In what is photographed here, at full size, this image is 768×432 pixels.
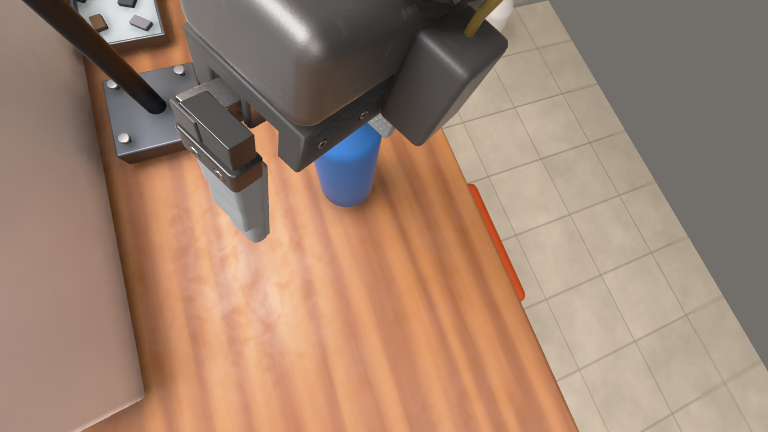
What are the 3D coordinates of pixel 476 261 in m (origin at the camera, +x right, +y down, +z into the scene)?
(0.145, 0.071, 0.458)

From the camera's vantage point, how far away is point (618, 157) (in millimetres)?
1600

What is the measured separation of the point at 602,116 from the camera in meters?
1.656

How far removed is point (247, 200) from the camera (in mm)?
112

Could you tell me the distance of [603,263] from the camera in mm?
1436

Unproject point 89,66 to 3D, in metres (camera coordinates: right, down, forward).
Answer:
(-0.470, -0.238, 0.468)

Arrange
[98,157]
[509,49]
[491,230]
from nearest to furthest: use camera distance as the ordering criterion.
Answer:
[98,157], [491,230], [509,49]

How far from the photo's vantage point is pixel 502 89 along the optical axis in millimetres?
1627

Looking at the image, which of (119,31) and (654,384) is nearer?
(119,31)

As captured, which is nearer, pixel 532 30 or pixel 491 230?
pixel 491 230

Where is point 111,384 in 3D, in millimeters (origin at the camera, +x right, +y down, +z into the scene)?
(-302, 187, 325)

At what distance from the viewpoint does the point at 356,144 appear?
282 millimetres

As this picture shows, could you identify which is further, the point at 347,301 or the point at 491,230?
the point at 491,230

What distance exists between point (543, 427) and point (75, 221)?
0.660 metres

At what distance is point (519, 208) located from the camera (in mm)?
1459

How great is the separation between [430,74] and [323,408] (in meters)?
0.431

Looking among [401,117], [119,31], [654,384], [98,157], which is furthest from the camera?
[654,384]

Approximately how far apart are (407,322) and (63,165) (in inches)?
19.02

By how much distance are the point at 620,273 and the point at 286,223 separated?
5.441 ft

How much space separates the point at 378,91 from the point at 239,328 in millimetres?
408

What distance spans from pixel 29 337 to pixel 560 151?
1.871 metres

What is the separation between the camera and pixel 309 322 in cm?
41.0

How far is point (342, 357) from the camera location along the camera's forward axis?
40.4cm
